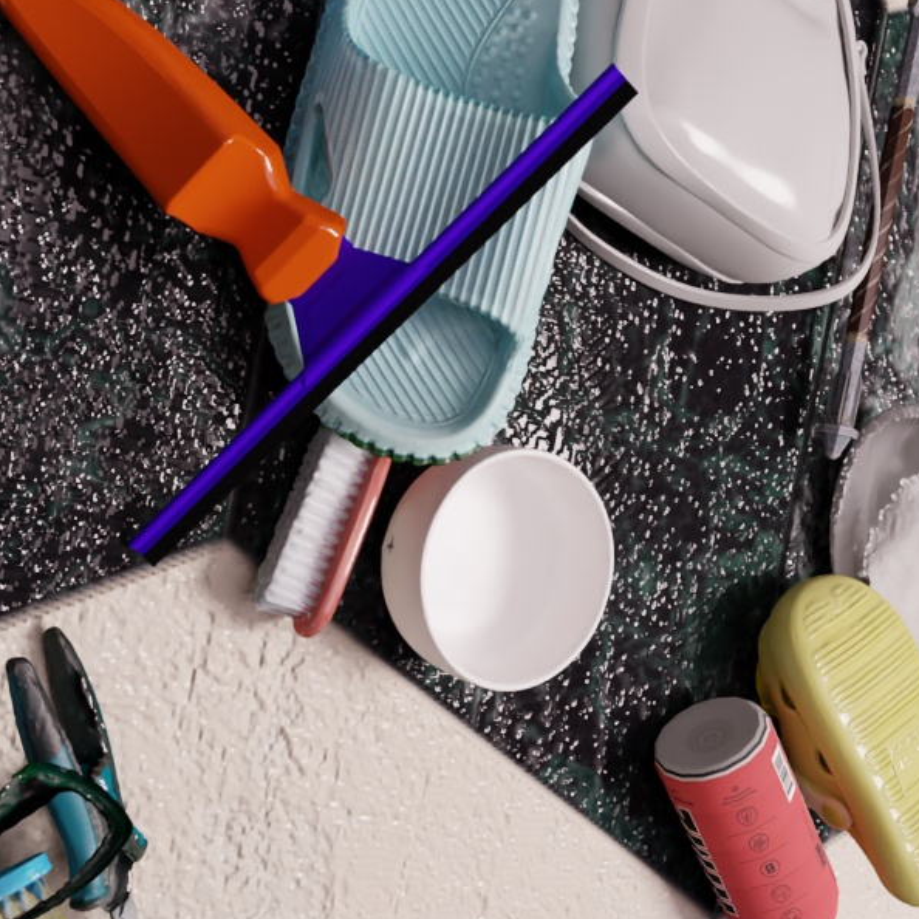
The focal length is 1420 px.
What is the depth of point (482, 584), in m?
0.59
